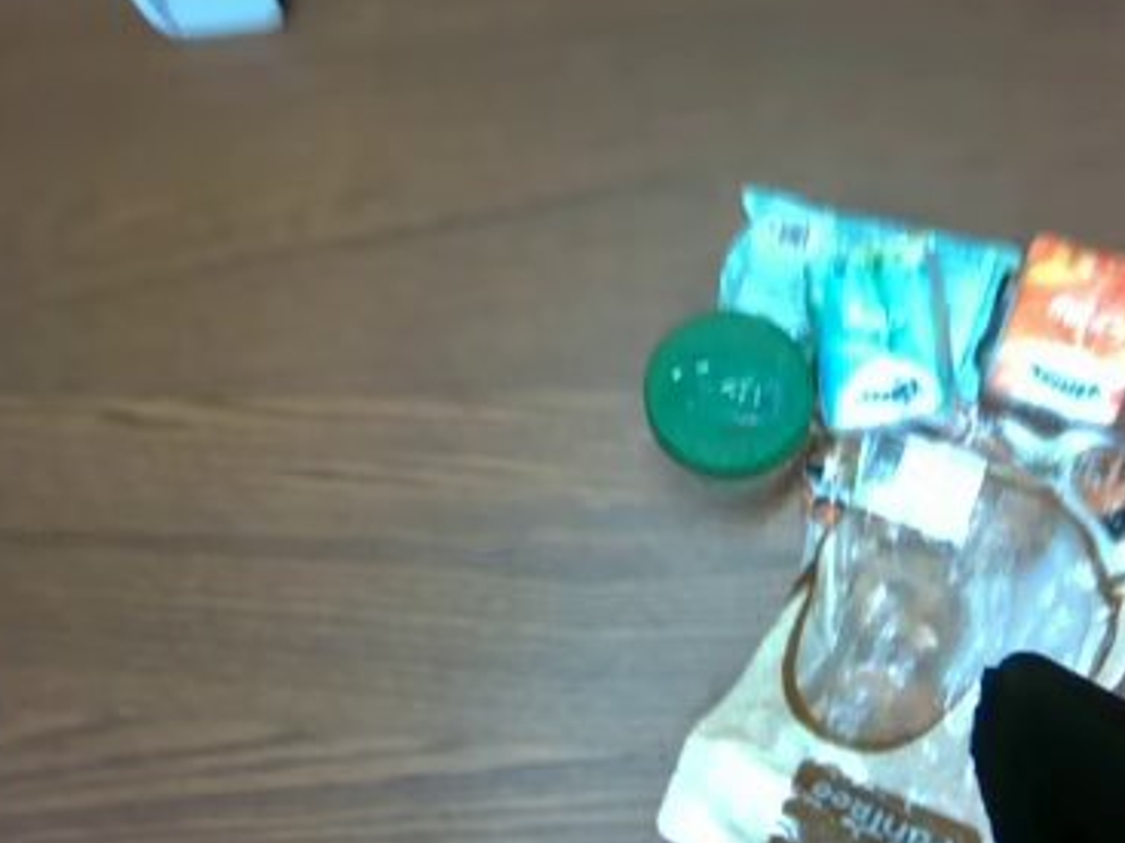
Operator: What's the grasp width for the green lid at x=728, y=390?
Options: 6.3 cm | 3.3 cm
Robot: 6.3 cm
Operator: How far does the green lid at x=728, y=390 lie from the point of view of this shot?
Options: 38.8 cm | 79.6 cm | 55.6 cm
Robot: 38.8 cm
Operator: In the actual world, the packet at x=997, y=528 is how far from the green lid at x=728, y=390?
Options: 12.9 cm | 50.5 cm | 25.6 cm
Robot: 12.9 cm
